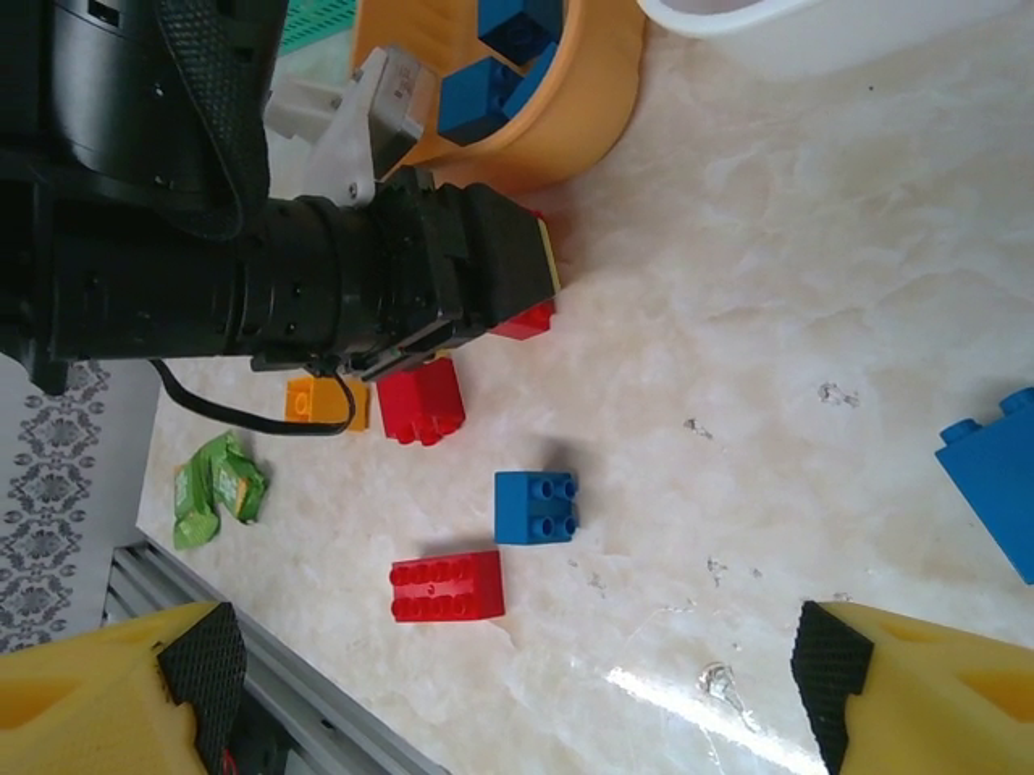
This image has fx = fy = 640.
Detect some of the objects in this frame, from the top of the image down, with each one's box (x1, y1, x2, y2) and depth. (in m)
- orange plastic bin: [352, 0, 645, 194]; 0.260 m
- blue toy block: [502, 44, 557, 119]; 0.290 m
- blue toy block: [438, 57, 520, 145]; 0.320 m
- blue toy block: [937, 388, 1034, 584]; 0.164 m
- green candy wrapper: [173, 433, 268, 549]; 0.498 m
- blue toy block: [494, 471, 578, 546]; 0.272 m

